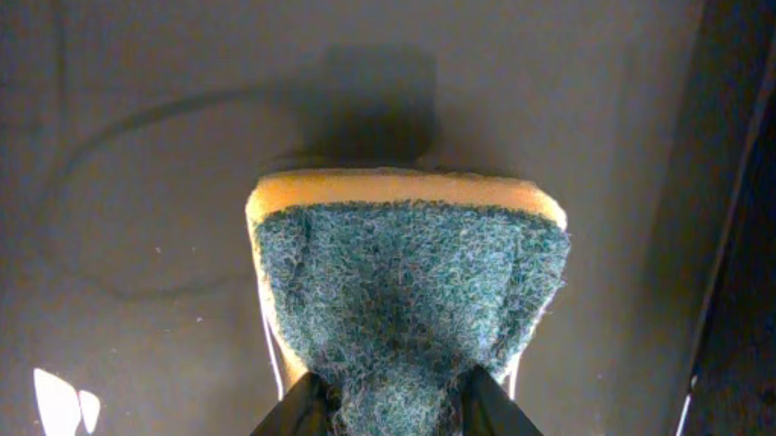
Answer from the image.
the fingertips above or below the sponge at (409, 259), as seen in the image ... below
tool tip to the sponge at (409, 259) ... 31mm
